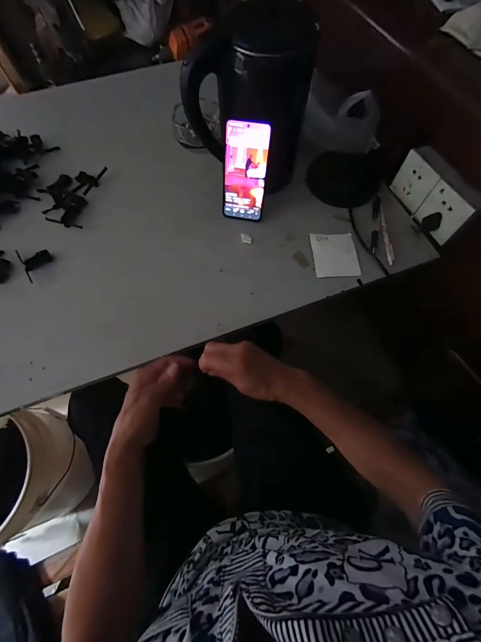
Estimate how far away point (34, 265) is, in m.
0.51
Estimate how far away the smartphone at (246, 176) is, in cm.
49.7
